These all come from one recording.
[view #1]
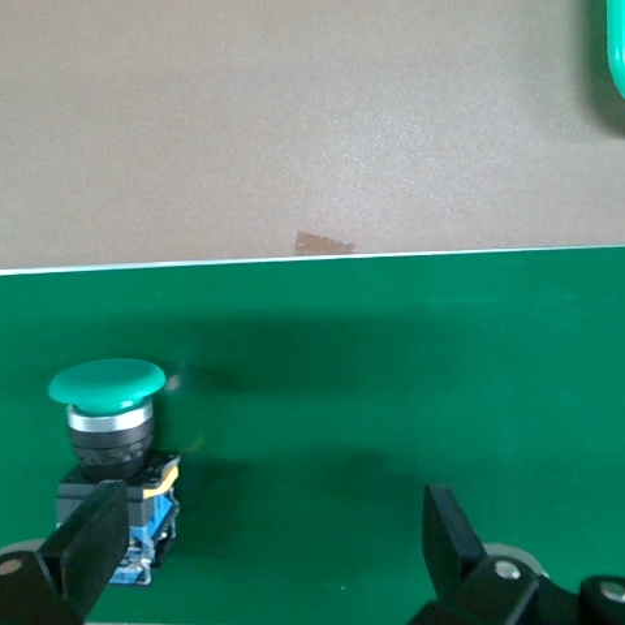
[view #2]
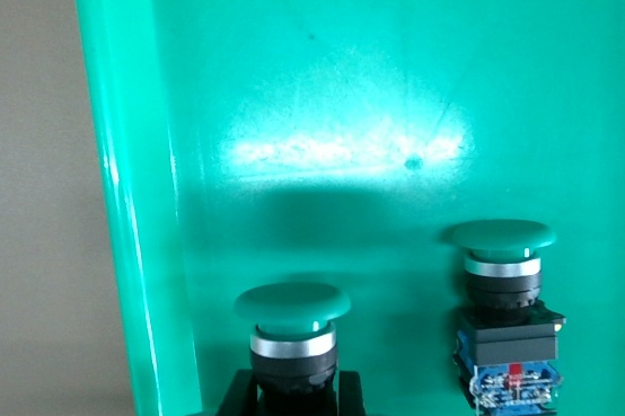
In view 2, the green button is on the right.
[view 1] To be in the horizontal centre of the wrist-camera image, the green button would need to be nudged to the right.
